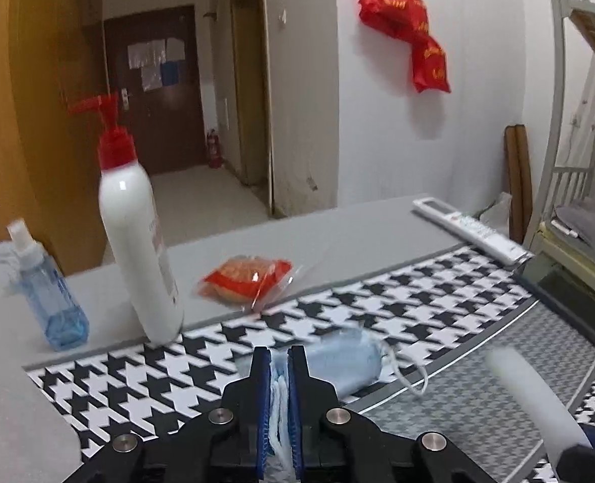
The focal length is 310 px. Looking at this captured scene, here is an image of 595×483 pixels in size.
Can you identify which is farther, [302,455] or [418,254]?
[418,254]

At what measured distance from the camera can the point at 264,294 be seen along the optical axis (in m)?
0.272

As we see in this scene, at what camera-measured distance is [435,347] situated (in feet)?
0.761

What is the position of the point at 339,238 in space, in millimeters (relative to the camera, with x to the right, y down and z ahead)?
(53, -3, 390)

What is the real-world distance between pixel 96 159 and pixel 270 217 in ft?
4.924

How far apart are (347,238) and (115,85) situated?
360.0cm

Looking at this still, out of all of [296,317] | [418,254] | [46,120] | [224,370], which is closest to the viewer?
[224,370]

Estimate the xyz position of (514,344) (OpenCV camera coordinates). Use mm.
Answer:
(204, 88, 225)

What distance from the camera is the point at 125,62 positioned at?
2.657 metres

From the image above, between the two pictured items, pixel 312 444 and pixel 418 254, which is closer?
pixel 312 444

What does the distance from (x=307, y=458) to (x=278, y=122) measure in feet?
6.213

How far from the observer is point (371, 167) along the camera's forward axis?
4.508 feet

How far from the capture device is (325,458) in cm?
6.4

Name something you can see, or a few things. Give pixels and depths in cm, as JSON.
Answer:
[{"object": "blue spray bottle", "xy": [49, 288], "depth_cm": 20.3}, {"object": "white remote", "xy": [472, 227], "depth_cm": 38.4}, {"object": "houndstooth cloth", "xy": [175, 378], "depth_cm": 20.6}, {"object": "light blue face mask", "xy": [343, 363], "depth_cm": 17.8}, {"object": "white pump bottle", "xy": [139, 237], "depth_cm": 19.2}, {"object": "red snack packet", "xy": [245, 278], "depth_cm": 28.3}]

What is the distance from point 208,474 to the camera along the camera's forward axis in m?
0.056

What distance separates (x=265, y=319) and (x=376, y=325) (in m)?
0.098

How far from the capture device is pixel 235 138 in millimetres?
2778

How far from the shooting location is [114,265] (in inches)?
13.71
